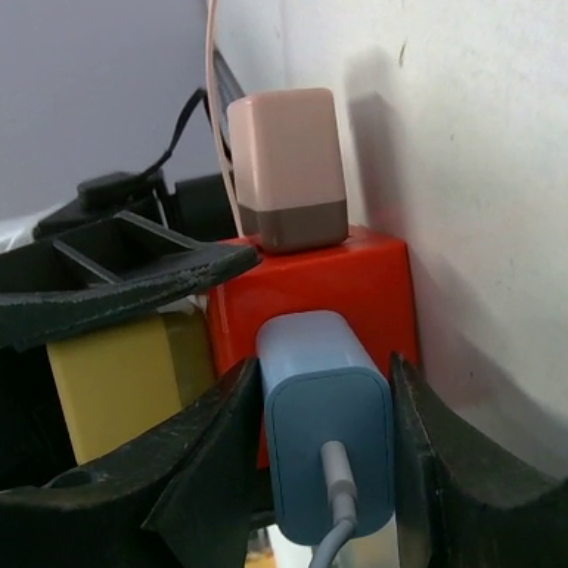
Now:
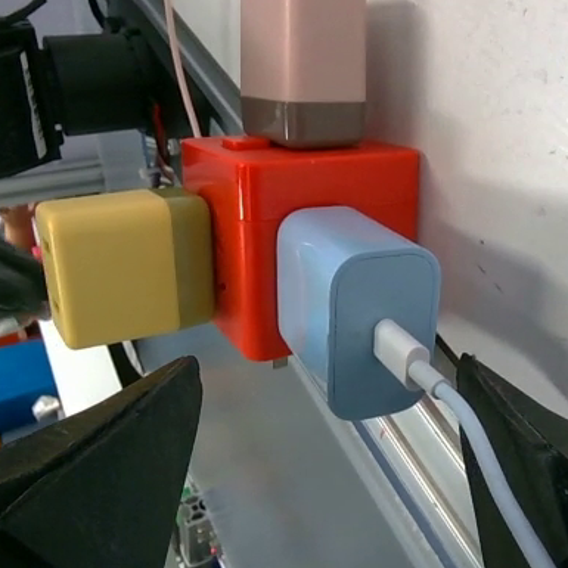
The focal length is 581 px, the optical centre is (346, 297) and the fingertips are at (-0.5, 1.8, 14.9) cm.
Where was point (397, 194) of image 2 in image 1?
[384, 289]
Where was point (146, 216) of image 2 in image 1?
[144, 332]
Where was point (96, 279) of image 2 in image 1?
[100, 401]
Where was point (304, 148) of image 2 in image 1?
[288, 252]
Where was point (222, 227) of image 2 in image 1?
[213, 338]
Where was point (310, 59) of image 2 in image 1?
[277, 169]
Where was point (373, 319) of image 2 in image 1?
[319, 440]
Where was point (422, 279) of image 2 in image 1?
[368, 398]
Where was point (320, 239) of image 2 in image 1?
[278, 354]
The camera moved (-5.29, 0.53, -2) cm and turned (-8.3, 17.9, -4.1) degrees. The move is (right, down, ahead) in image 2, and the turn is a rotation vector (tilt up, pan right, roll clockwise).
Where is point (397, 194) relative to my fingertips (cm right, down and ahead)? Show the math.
Same point in image 1: (384, 289)
Lens distortion: small
Corrected for the turn = (384, 289) rotated by (8.3, -17.9, 4.1) degrees = (202, 198)
Parallax in x = 202 − 397 = -195 px
Pixels from centre = 202 − 346 = -144 px
Depth = (focal length × move right − pixels from centre × move ahead) / parallax = (581 × (-5.29) − (-144) × (-2)) / (-195) = (-3073.49 − 288) / (-195) = -3361.49 / (-195) = 17.2 cm
Right of the camera = (x − centre x) × depth / focal length = (397 − 346) × 17.2 / 581 = 1.5 cm
Down from the camera = (y − centre y) × depth / focal length = (194 − 297) × 17.2 / 581 = -3.0 cm
Offset = (right, down, depth) − fingertips = (1.5, -3.0, 17.2) − (-0.5, 1.8, 14.9) = (2.0, -4.8, 2.3) cm
Would the fingertips close on that exact spot? no
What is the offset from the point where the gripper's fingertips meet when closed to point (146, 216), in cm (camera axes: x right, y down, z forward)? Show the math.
Same point in image 1: (144, 332)
Lens distortion: small
Corrected for the turn = (144, 332) rotated by (8.3, -17.9, 4.1) degrees = (-94, 221)
Parallax in x = -94 − 146 = -240 px
Pixels from centre = -94 − 346 = -440 px
Depth = (focal length × move right − pixels from centre × move ahead) / parallax = (581 × (-5.29) − (-440) × (-2)) / (-240) = (-3073.49 − 880) / (-240) = -3953.49 / (-240) = 16.5 cm
Right of the camera = (x − centre x) × depth / focal length = (146 − 346) × 16.5 / 581 = -5.7 cm
Down from the camera = (y − centre y) × depth / focal length = (216 − 297) × 16.5 / 581 = -2.3 cm
Offset = (right, down, depth) − fingertips = (-5.7, -2.3, 16.5) − (-0.5, 1.8, 14.9) = (-5.2, -4.1, 1.6) cm
Would the fingertips close on that exact spot? no
